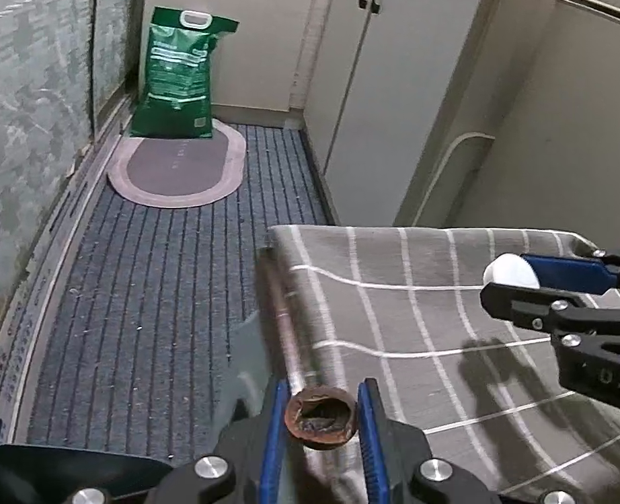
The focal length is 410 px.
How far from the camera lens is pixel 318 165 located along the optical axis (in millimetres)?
1159

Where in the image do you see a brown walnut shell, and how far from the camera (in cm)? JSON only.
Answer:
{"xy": [321, 418], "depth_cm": 11.1}

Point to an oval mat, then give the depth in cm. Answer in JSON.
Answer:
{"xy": [179, 161], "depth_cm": 114.0}

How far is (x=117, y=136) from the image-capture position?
3.588ft

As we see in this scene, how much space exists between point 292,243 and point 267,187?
3.104 feet

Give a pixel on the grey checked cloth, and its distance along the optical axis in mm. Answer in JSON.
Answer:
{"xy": [458, 324], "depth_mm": 220}

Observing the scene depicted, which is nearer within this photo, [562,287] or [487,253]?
[562,287]

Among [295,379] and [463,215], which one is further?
[463,215]

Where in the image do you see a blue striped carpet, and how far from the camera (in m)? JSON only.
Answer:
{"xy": [162, 309], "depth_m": 0.734}

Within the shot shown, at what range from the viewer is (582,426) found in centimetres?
17.4

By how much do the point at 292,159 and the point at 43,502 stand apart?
3.825 feet

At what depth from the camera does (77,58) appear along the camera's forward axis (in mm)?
681

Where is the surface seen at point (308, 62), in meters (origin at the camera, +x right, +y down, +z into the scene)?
(-0.009, -0.645, 1.300)

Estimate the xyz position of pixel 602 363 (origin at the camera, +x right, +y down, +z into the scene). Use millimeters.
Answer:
(93, 34, 104)

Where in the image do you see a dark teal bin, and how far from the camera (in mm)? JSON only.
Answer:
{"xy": [9, 491], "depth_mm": 249}

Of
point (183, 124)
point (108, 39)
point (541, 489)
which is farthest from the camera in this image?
point (183, 124)

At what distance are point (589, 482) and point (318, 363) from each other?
141mm

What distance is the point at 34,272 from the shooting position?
59.0 centimetres

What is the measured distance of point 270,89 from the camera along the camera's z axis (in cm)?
135.2

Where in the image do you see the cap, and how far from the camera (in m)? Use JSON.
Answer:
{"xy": [509, 270], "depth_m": 0.191}

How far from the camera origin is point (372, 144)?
2.566 feet

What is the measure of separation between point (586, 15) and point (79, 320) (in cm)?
89.8

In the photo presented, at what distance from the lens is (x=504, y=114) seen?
0.500 m
